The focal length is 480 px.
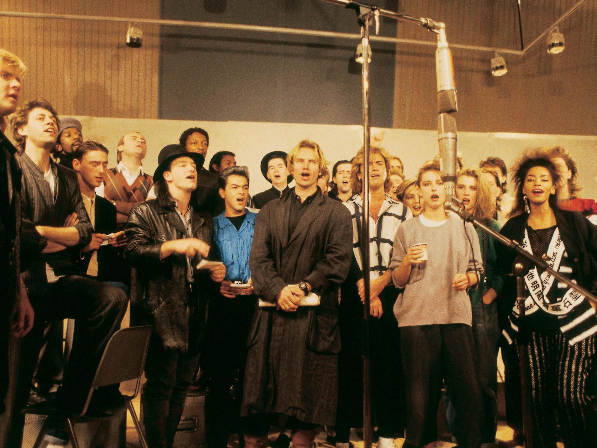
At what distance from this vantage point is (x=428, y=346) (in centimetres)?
251

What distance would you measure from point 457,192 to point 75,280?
2327 mm

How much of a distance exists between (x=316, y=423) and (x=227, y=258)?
105 cm

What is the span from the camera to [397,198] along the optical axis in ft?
11.7

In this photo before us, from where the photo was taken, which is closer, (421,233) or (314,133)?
(421,233)

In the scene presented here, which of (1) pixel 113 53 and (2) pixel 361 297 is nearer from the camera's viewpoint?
(2) pixel 361 297

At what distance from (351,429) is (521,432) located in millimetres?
1057

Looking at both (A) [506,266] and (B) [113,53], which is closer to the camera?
(A) [506,266]

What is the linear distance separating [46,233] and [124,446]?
112 cm

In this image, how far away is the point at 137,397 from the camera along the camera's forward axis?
12.2 ft

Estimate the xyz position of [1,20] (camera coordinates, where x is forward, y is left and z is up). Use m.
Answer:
(4.09, 2.56, 1.75)

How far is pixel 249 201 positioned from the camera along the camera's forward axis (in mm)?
3583

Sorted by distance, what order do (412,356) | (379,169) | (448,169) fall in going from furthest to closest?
(379,169), (412,356), (448,169)

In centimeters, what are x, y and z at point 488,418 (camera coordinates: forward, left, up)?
(271, -108, -111)

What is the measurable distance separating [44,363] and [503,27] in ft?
15.7

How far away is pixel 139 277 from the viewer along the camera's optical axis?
2.59 meters

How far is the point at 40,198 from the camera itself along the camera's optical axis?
2357mm

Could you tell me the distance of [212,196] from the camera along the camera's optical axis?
3.40 m

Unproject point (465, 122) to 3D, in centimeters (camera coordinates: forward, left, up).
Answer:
(467, -164, 99)

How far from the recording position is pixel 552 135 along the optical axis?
15.2 ft

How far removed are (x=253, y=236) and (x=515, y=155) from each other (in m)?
3.15

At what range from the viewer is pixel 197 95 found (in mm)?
4278

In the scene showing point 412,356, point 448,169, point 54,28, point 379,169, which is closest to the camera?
point 448,169
